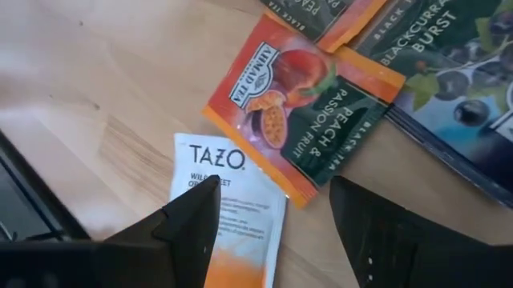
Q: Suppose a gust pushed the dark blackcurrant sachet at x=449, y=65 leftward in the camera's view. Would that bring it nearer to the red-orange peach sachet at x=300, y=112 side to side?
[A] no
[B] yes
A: B
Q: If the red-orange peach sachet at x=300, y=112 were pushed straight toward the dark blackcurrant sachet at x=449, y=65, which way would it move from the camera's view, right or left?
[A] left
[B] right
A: B
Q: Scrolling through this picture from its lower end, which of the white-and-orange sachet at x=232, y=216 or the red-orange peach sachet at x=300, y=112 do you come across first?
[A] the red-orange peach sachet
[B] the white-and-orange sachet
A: B
